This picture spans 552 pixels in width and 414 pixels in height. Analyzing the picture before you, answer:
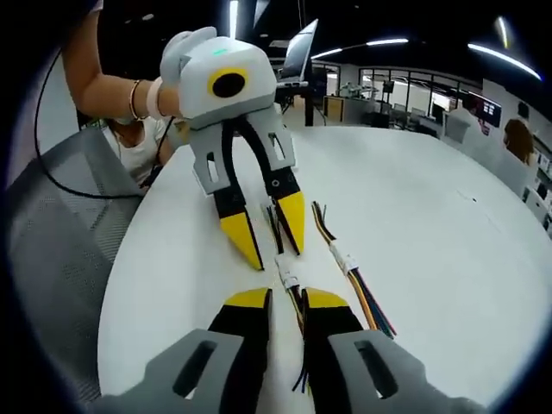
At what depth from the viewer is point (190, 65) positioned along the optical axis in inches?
3.09

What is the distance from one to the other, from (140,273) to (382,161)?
1.408 feet

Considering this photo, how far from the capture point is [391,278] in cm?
12.6

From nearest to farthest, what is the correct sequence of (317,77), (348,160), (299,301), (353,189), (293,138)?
(299,301) < (353,189) < (348,160) < (293,138) < (317,77)

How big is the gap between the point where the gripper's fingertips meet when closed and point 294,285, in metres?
0.003

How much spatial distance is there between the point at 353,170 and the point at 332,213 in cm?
13.2

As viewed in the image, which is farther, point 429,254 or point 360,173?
point 360,173

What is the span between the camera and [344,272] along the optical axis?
13.7 centimetres

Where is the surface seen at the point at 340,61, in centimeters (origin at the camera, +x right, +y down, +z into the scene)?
(184.3, -467.9, 413.1)

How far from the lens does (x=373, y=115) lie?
143.81 inches

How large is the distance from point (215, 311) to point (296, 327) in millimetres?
59

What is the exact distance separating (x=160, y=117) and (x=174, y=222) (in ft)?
0.43

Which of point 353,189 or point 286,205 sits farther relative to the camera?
point 353,189

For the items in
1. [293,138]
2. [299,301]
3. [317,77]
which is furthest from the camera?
[317,77]

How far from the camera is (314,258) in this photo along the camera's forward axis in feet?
0.50

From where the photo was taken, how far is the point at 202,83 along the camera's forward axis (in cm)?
8.9

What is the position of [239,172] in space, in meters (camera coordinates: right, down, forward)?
(-0.070, -0.062, 0.290)

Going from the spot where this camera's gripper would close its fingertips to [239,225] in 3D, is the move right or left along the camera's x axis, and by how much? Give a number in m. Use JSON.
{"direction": "left", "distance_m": 0.043}

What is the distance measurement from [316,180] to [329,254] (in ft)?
0.43

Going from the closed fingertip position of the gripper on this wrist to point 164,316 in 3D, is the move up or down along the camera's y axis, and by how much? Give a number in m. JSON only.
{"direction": "down", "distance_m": 0.028}

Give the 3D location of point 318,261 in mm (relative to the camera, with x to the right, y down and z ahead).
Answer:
(31, 44, 148)

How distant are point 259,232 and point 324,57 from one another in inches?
248.14

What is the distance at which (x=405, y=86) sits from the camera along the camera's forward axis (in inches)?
128.21

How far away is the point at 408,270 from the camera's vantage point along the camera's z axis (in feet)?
0.42

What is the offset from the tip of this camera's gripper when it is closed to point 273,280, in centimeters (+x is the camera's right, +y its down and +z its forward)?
(-1.8, 0.0, 0.7)

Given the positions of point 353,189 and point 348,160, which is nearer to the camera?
point 353,189

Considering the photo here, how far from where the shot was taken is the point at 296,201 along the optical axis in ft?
0.47
